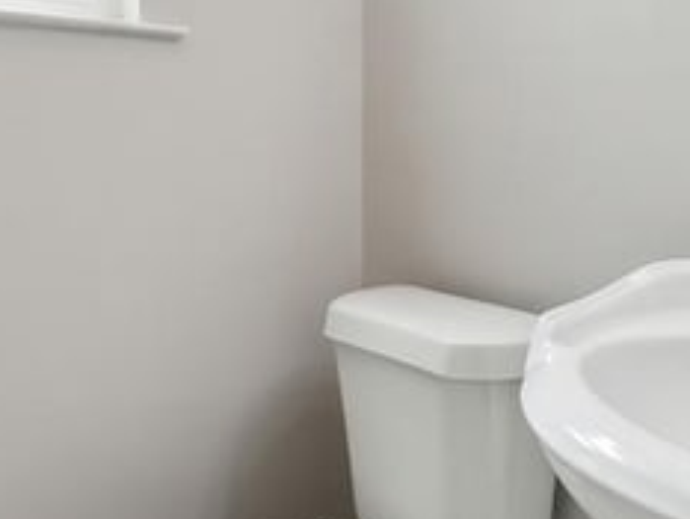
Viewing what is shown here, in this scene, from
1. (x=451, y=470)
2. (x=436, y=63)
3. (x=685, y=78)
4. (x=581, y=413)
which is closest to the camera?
(x=581, y=413)

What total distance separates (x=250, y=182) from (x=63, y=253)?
330 mm

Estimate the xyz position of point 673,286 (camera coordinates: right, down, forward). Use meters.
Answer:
(0.39, 0.03, 0.96)

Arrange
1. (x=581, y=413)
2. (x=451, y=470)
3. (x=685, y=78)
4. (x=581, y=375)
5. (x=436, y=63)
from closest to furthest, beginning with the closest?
1. (x=581, y=413)
2. (x=581, y=375)
3. (x=685, y=78)
4. (x=451, y=470)
5. (x=436, y=63)

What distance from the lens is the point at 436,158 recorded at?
4.82ft

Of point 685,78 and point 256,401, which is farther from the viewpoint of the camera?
point 256,401

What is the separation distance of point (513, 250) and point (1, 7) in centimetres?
88

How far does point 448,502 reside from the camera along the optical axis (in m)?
1.22

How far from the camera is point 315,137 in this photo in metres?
1.61

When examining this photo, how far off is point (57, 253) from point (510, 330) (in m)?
0.70

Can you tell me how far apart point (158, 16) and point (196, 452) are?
2.43ft

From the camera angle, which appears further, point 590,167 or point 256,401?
point 256,401

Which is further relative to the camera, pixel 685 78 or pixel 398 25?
pixel 398 25

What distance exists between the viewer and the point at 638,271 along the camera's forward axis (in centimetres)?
103

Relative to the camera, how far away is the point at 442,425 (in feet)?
3.95

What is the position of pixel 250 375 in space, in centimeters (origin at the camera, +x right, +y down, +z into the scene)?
(-16, 20, 158)

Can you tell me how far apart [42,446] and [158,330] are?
232mm

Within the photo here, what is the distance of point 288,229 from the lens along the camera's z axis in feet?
5.22

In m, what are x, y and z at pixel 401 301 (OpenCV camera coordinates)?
(0.10, 0.06, 1.38)

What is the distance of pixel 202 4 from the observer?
4.77 ft

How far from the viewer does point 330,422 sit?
5.53ft

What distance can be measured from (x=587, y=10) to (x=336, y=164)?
634mm

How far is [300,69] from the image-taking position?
1572mm
